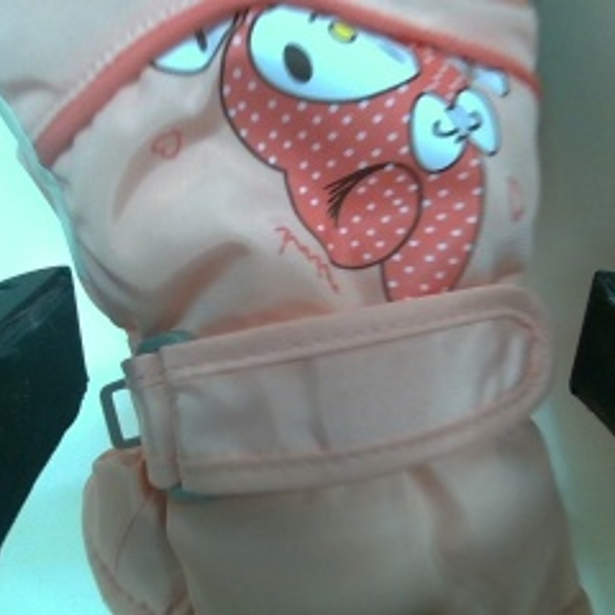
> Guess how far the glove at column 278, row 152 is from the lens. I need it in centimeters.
8.1 centimeters
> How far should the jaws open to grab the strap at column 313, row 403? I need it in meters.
0.020 meters
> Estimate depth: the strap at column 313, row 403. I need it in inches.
2.6 inches
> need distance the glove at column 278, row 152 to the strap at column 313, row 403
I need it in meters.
0.037 meters
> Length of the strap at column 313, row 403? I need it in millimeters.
55 millimeters
